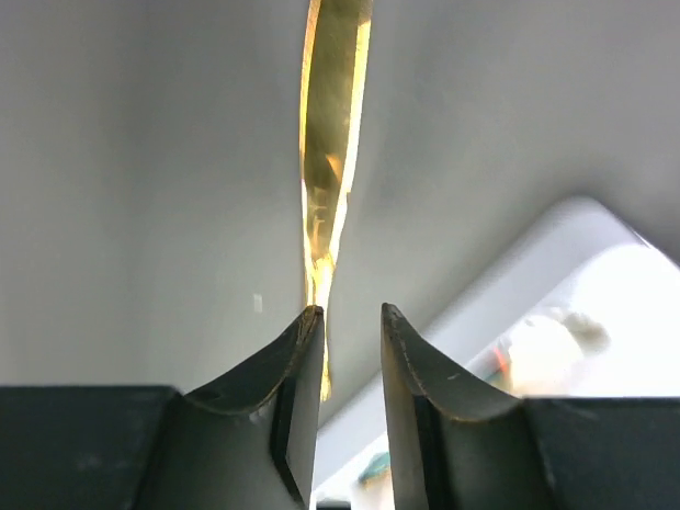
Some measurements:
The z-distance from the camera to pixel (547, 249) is 0.175 m.
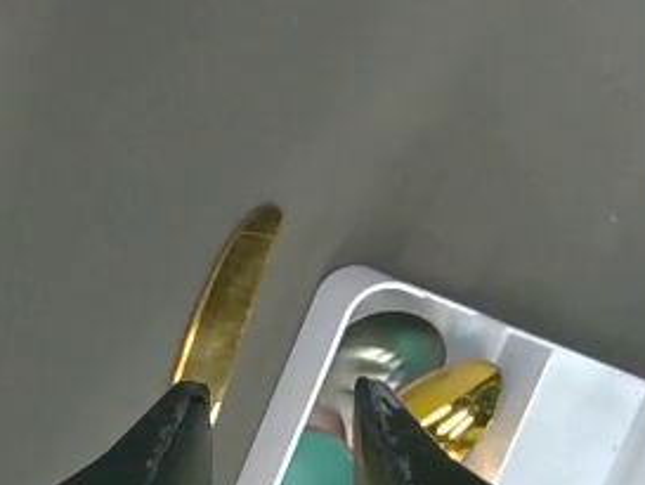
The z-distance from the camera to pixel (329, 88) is 0.331 m.
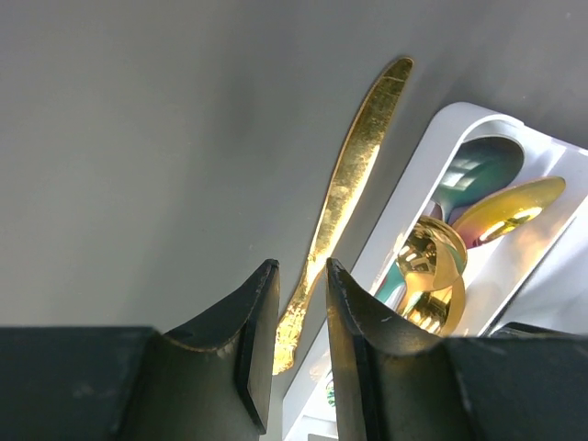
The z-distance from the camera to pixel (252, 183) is 0.204 m.
